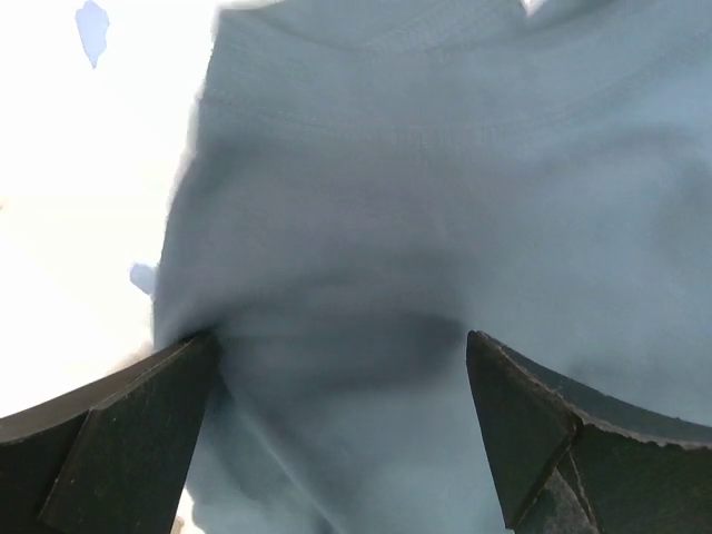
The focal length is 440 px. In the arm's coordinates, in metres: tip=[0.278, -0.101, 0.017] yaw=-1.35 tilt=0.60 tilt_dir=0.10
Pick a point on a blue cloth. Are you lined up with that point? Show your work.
Blue cloth: at (416, 172)
Spot straight below the gripper: (338, 335)
Gap right in the image: about 0.026 m
Gap up in the image: about 0.056 m
Image right, in the arm's axes = (cos(yaw), sin(yaw)) = (cos(-1.35), sin(-1.35)) = (0.219, -0.976)
Image up, in the arm's axes = (-sin(yaw), cos(yaw)) = (0.976, 0.219)
Move = gap right * image right + gap up * image up = 0.026 * (0.219, -0.976) + 0.056 * (0.976, 0.219) = (0.060, -0.013) m
New position = tip + move = (0.278, -0.101) + (0.060, -0.013) = (0.338, -0.114) m
Distance to move = sqrt(0.060^2 + (-0.013)^2) = 0.061 m
Lined up (within 0.02 m)? 0.061 >= 0.02, so no
